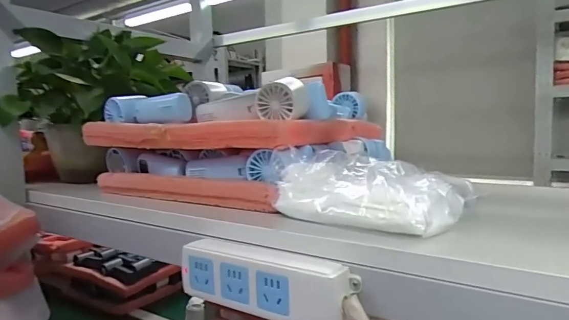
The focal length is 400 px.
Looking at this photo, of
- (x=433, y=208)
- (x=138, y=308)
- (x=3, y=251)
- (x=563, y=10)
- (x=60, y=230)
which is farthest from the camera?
(x=563, y=10)

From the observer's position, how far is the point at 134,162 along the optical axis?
0.607 metres

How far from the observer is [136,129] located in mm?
557

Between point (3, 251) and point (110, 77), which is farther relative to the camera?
point (110, 77)

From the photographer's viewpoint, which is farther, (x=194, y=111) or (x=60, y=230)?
(x=60, y=230)

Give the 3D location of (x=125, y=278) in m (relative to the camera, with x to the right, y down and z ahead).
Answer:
(-0.532, 0.395, 1.342)

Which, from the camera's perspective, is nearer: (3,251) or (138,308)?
(3,251)

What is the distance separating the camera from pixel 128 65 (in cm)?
71.4

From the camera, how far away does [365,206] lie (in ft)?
1.180

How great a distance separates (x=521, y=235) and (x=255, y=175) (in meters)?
0.288

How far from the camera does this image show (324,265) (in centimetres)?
33.0

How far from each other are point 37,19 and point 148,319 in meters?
0.984

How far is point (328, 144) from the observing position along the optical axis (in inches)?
23.19

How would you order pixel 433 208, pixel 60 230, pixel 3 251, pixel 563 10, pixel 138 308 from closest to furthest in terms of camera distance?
pixel 433 208, pixel 3 251, pixel 60 230, pixel 138 308, pixel 563 10

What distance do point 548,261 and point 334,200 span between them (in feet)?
0.617

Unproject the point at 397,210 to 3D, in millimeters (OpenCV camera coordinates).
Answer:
(94, 42, 335)

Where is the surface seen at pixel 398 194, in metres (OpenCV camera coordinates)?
(0.100, 0.030, 0.350)

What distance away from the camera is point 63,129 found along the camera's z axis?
77.5 cm

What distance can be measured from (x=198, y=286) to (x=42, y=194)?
1.468ft

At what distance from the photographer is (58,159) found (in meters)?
0.768

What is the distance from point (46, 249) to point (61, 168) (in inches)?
41.04

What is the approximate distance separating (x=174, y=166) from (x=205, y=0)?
2.150 feet

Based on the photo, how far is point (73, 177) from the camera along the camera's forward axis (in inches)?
30.53
